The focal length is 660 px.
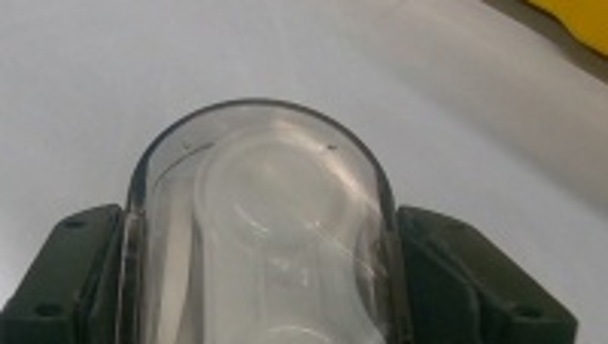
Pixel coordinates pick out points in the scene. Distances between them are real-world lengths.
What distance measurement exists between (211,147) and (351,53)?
0.335 ft

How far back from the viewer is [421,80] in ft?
0.60

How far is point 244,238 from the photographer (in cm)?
8.2

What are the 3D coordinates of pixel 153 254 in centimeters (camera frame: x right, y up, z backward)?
(-1.9, -1.0, -8.2)

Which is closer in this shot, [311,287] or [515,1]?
[311,287]

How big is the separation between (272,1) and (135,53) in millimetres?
44

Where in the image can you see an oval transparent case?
[262,296]

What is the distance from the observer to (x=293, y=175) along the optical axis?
3.43 inches

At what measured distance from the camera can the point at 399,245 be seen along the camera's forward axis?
0.09 m

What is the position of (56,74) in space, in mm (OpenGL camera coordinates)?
(-63, 25, -165)

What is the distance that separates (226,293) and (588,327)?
9.1 centimetres

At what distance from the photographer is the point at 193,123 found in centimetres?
9.3

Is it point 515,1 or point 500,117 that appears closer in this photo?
point 500,117

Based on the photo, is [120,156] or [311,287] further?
[120,156]

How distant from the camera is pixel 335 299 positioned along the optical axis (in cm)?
7.8

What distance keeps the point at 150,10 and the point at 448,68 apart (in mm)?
82

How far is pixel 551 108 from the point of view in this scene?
0.18m

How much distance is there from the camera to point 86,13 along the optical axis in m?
0.18
